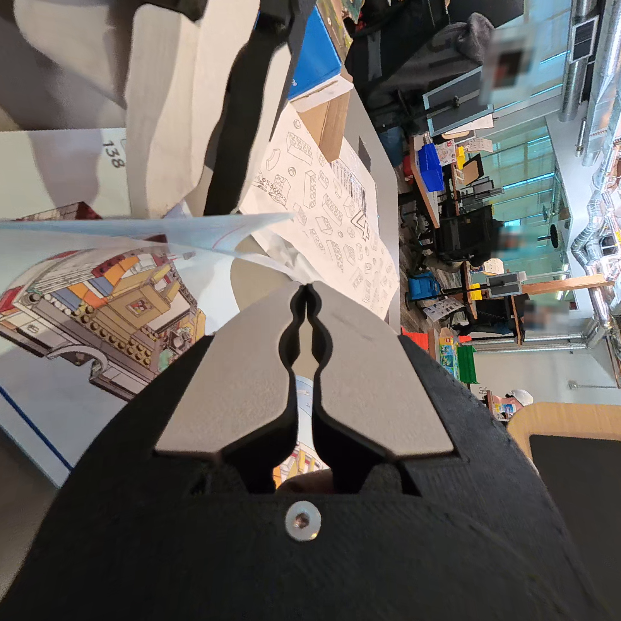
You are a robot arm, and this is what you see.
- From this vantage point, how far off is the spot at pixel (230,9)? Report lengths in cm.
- Seen from the camera, the spot at pixel (230,9) lies at a depth of 8.7 cm.
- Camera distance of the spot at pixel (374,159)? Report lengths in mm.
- The spot at pixel (374,159) lies at roughly 552 mm from the camera.
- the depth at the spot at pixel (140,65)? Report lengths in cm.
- The depth of the spot at pixel (140,65) is 7.9 cm.
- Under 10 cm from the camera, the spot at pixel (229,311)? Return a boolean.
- false
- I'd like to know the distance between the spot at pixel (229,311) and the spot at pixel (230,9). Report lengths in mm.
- The 3D distance between the spot at pixel (229,311) and the spot at pixel (230,9) comes to 154 mm.
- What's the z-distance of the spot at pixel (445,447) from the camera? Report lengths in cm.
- The z-distance from the camera to the spot at pixel (445,447) is 6.5 cm.
